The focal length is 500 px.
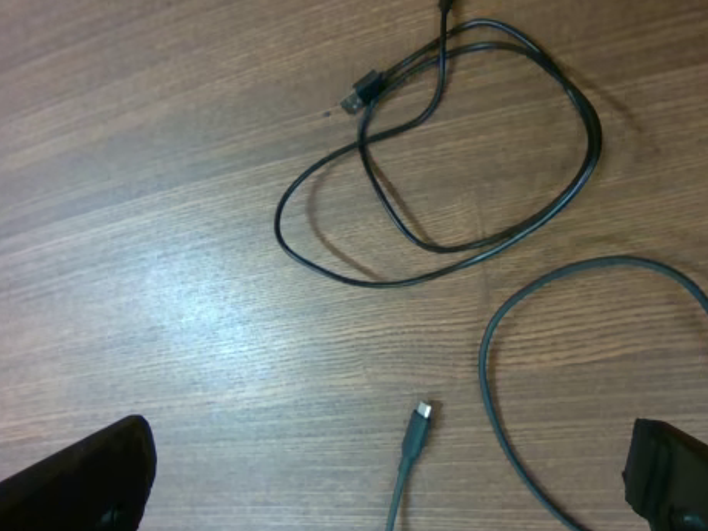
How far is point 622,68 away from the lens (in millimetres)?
251

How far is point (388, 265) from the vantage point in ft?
0.953

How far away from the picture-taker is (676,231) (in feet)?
0.774

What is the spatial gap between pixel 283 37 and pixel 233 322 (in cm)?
18.8

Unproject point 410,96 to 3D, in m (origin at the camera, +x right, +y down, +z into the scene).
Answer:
(0.034, -0.101, 0.294)

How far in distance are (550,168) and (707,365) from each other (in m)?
0.125

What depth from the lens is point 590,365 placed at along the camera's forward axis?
24.6cm

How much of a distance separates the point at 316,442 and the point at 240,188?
0.166 metres

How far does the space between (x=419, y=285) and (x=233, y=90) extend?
0.184m

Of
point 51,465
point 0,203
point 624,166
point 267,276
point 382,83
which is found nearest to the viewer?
point 51,465

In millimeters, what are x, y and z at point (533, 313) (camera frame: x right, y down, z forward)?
(96, 25, 258)

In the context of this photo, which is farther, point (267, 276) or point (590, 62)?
point (267, 276)

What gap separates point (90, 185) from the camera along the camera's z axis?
1.250 ft

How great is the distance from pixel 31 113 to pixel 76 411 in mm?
233

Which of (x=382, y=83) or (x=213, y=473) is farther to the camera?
(x=213, y=473)

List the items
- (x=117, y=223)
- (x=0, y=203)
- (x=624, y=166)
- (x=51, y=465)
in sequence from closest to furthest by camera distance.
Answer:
(x=51, y=465) < (x=624, y=166) < (x=117, y=223) < (x=0, y=203)

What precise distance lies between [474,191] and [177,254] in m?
0.202

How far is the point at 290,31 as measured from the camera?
1.078ft

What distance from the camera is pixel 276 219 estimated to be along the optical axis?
0.320m

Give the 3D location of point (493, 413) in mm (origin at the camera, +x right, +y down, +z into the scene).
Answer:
(74, 79, 261)

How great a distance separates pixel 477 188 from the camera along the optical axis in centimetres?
27.5

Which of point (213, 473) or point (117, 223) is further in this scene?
point (117, 223)

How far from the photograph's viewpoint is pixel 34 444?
0.379m
